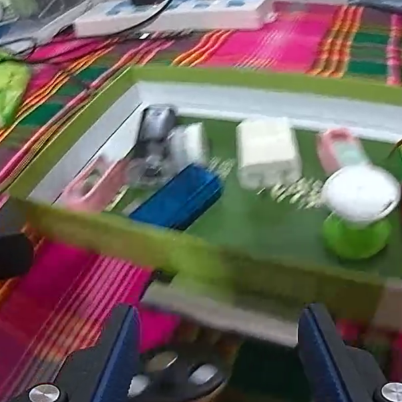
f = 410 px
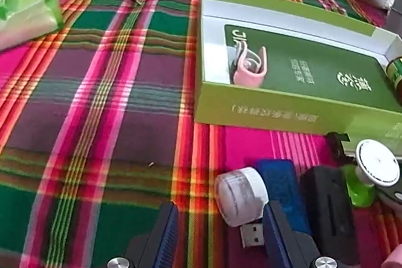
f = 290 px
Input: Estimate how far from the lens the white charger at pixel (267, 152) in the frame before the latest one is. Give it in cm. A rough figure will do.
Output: approximately 22 cm
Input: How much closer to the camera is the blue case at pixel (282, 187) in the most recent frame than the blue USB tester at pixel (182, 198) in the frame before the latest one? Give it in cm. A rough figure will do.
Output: 7 cm
